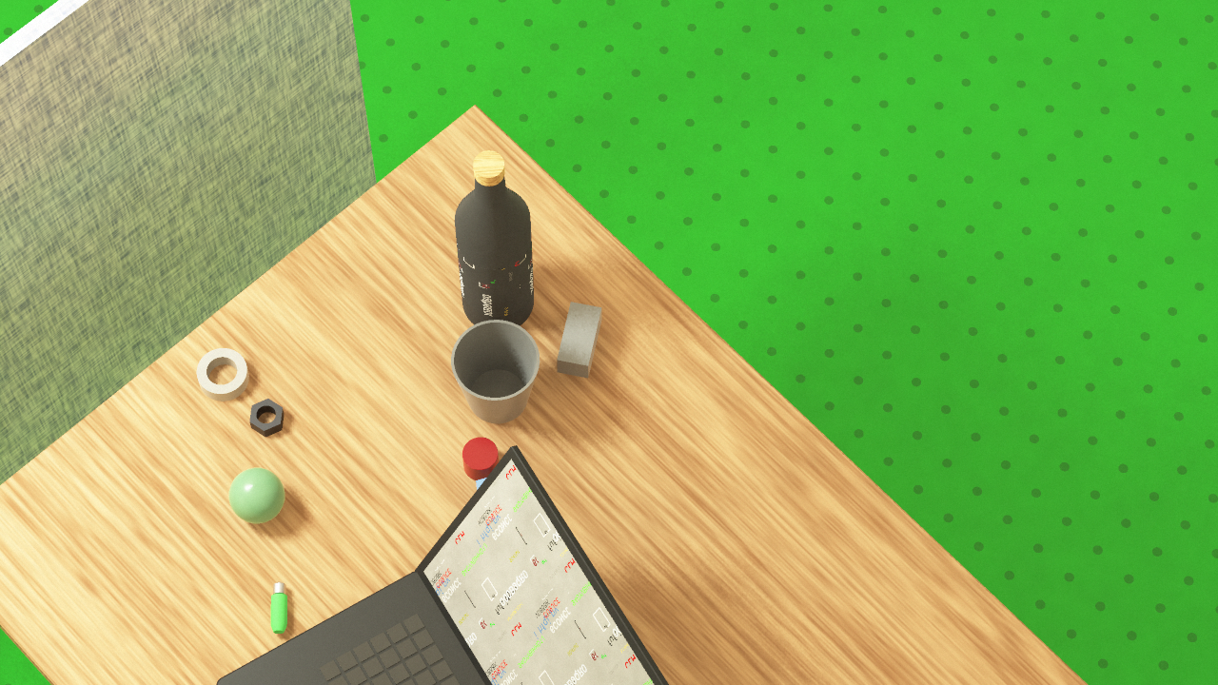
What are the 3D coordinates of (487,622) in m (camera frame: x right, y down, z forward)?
(-0.119, 0.276, 2.771)

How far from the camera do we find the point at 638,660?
2623mm

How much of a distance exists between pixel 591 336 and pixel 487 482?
10.19 inches

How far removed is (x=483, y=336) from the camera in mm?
2887

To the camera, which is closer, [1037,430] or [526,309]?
[526,309]

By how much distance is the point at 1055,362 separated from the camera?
12.162 ft

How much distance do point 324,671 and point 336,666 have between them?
0.012 m

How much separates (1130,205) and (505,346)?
4.029 feet

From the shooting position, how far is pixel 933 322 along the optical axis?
146.87 inches

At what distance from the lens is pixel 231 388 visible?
2.916 metres

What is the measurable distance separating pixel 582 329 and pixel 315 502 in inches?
12.98

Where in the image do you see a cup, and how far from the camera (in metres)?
(496, 369), 2.943 metres

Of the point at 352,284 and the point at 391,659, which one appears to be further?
the point at 352,284

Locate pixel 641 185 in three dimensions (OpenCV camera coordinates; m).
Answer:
(0.044, -0.213, 3.815)

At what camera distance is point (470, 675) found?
9.164 ft

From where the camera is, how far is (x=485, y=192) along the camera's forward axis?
2.731 m

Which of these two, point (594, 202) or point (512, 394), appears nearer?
point (512, 394)

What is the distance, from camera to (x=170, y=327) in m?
3.473
